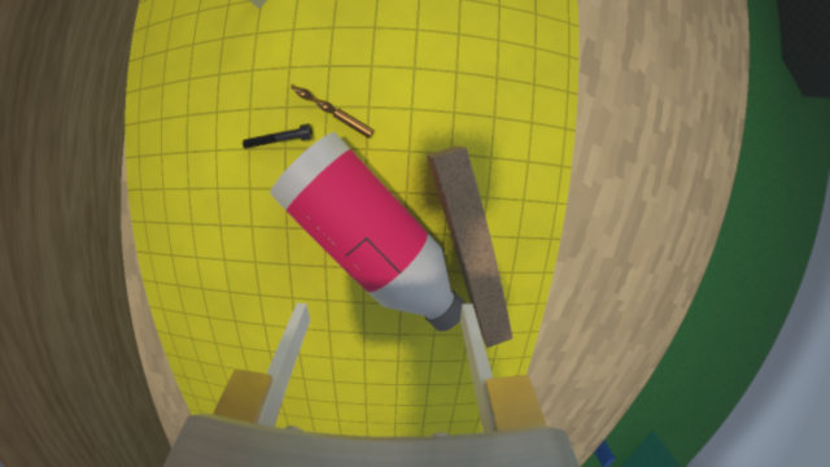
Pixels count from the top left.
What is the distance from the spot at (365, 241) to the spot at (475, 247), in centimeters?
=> 7.3
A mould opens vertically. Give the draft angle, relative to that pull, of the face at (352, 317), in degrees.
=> 90
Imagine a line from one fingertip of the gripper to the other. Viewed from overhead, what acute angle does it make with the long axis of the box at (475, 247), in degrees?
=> 72
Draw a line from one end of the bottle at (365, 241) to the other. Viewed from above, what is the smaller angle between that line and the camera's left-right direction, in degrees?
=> 49
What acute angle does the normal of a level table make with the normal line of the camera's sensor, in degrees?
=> 17
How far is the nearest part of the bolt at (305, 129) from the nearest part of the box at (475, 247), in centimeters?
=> 8.3
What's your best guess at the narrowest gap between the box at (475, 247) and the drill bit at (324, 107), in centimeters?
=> 4.1
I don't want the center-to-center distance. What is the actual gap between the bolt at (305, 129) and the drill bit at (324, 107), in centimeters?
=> 1.3
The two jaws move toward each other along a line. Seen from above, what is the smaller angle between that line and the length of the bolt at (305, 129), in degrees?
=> 6
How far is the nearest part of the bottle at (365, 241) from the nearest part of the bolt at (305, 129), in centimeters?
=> 1.1
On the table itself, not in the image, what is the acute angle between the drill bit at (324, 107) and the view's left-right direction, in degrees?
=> 34
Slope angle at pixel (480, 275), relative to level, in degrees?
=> 0
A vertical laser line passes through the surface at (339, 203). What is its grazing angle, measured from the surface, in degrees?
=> 76
